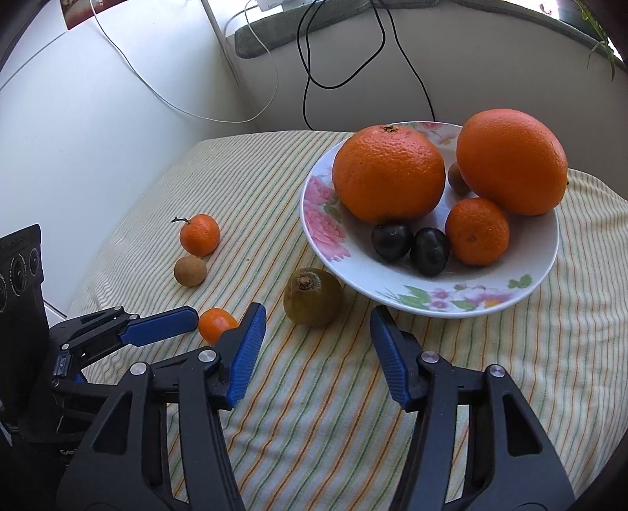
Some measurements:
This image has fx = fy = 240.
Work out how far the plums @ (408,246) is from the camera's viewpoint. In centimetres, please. 12.6 cm
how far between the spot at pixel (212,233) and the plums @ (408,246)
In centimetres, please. 15.1 cm
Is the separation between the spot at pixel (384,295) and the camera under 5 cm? no
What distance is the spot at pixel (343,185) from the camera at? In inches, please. 5.5 in
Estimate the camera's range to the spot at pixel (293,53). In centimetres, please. 35.1 cm
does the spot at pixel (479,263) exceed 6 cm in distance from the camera yes
